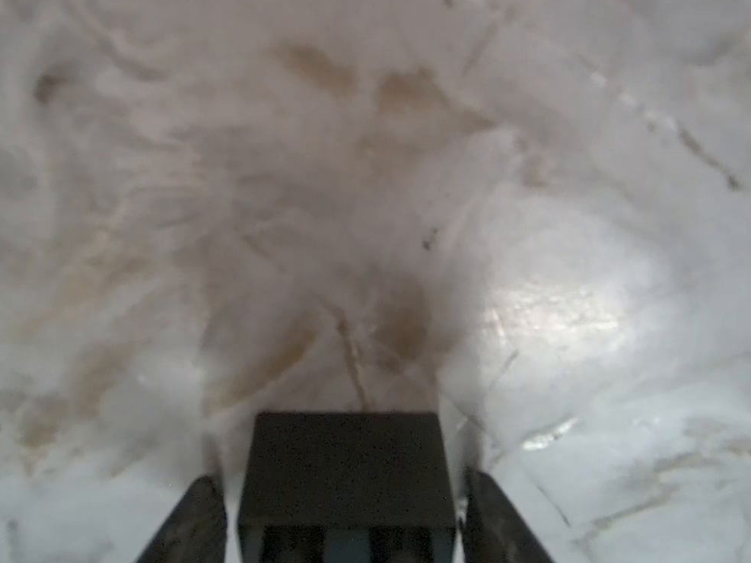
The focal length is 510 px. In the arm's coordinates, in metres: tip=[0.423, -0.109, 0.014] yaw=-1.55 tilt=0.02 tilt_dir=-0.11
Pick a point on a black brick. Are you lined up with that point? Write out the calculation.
Black brick: pixel (348, 471)
Where the gripper would land: (346, 501)
Offset right in the picture ≈ 0.000 m
Offset up in the picture ≈ 0.018 m
Picture right, in the arm's axes = (cos(yaw), sin(yaw)) = (cos(-1.55), sin(-1.55)) = (0.021, -1.000)
Picture up, in the arm's axes = (-sin(yaw), cos(yaw)) = (1.000, 0.021)
Move = offset right × picture right + offset up × picture up = 0.000 × (0.021, -1.000) + 0.018 × (1.000, 0.021) = (0.018, 0.000) m
New position = tip + move = (0.423, -0.109) + (0.018, 0.000) = (0.441, -0.109) m
Distance to move = √(0.018² + 0.000²) = 0.018 m
Lined up (within 0.02 m)? 0.018 < 0.02, so yes
